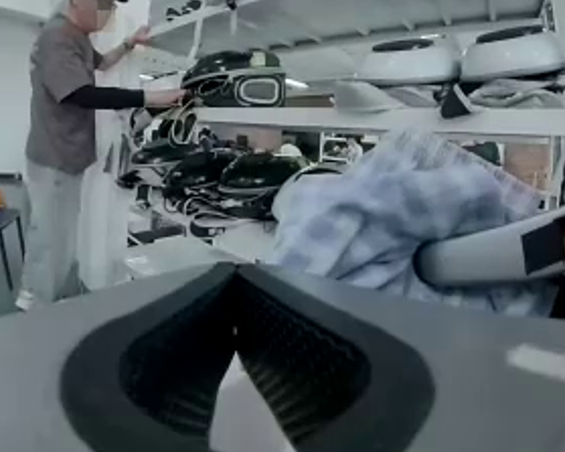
Prompt: Locate any cloth with one point.
Response: (389, 213)

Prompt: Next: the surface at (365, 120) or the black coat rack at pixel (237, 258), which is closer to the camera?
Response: no black coat rack visible

Prompt: Where in the image can you see the person?
Response: (69, 132)

